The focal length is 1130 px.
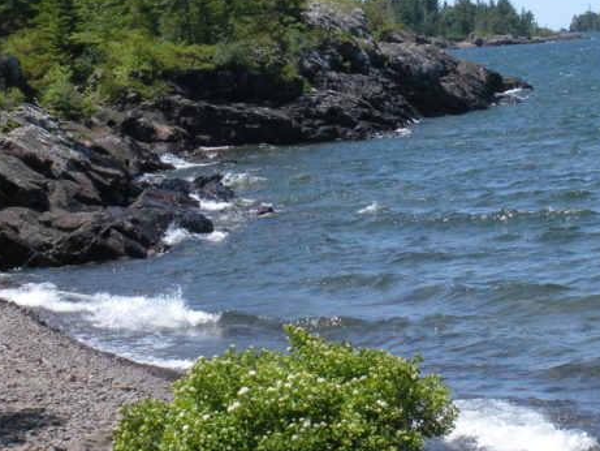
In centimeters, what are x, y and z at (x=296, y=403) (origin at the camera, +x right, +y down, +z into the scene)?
(-3, 152, 962)

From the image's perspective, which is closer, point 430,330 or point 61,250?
point 430,330

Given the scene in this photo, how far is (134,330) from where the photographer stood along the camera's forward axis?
80.4 feet

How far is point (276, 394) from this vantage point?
31.9 ft

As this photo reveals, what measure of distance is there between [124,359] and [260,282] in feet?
27.7

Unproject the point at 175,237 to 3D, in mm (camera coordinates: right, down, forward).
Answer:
(-3955, 390, 35631)

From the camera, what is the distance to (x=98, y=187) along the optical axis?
40.2 meters

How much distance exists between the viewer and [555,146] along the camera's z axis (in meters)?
58.7

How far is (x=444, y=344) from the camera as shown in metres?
22.5

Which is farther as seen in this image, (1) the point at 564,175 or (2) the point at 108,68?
(2) the point at 108,68

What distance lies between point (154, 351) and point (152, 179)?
1047 inches

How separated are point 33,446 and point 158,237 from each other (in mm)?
21698

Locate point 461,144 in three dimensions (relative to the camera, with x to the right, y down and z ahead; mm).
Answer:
(8970, -4523, 62484)

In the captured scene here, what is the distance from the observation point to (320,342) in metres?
11.3

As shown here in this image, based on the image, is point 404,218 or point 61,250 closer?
point 61,250

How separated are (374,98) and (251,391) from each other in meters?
66.5

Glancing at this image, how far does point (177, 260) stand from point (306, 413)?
23062 mm

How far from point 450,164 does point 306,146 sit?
1284 cm

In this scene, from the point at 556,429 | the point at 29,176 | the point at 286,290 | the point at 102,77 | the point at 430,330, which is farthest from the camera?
the point at 102,77

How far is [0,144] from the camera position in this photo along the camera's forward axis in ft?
124

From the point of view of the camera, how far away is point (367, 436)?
9.48 m

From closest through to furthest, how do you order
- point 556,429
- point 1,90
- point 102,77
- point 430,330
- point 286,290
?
point 556,429 < point 430,330 < point 286,290 < point 1,90 < point 102,77

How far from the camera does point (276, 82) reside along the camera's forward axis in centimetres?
6927
